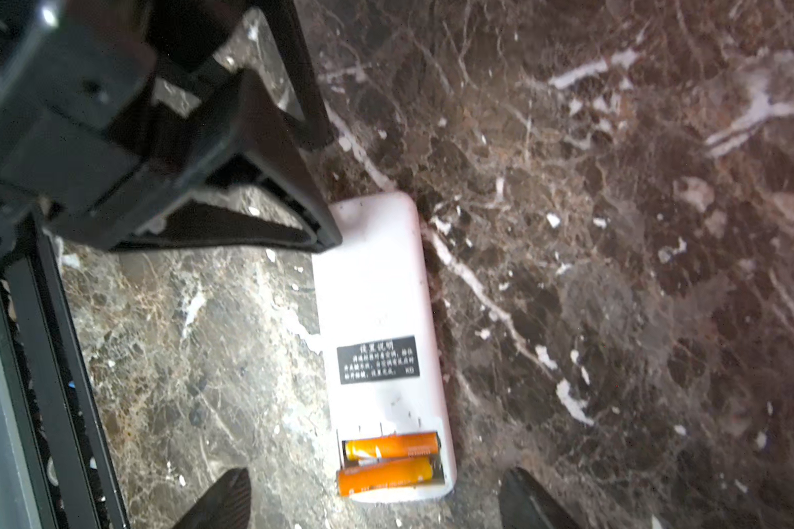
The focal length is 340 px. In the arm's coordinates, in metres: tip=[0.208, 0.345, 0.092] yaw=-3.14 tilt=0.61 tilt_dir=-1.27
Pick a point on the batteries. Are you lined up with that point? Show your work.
Batteries: at (390, 446)
Where the gripper would land if lowered vertically: (395, 429)
Offset right in the picture ≈ -0.003 m
Offset up in the picture ≈ -0.007 m
Picture right, in the arm's axes = (cos(yaw), sin(yaw)) = (cos(-3.14), sin(-3.14)) = (-1.000, -0.002)
Picture up, in the arm's axes = (-sin(yaw), cos(yaw)) = (0.002, -1.000)
Move = offset right × picture right + offset up × picture up = -0.003 × (-1.000, -0.002) + (-0.007) × (0.002, -1.000) = (0.003, 0.007) m
Goal = tip + move = (0.208, 0.345) + (0.003, 0.007) = (0.211, 0.352) m
Length of the move = √(0.003² + 0.007²) = 0.008 m
Lined up (within 0.02 m)? 0.008 < 0.02, so yes
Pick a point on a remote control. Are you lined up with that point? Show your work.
Remote control: at (376, 303)
Where the gripper would land if lowered vertically: (395, 429)
Offset right in the picture ≈ -0.008 m
Offset up in the picture ≈ 0.053 m
Picture right, in the arm's axes = (cos(yaw), sin(yaw)) = (cos(-3.14), sin(-3.14)) = (-1.000, -0.002)
Picture up, in the arm's axes = (-sin(yaw), cos(yaw)) = (0.002, -1.000)
Move = offset right × picture right + offset up × picture up = -0.008 × (-1.000, -0.002) + 0.053 × (0.002, -1.000) = (0.008, -0.053) m
Goal = tip + move = (0.208, 0.345) + (0.008, -0.053) = (0.216, 0.292) m
Length of the move = √(0.008² + (-0.053)²) = 0.054 m
Lined up (within 0.02 m)? 0.054 ≥ 0.02, so no
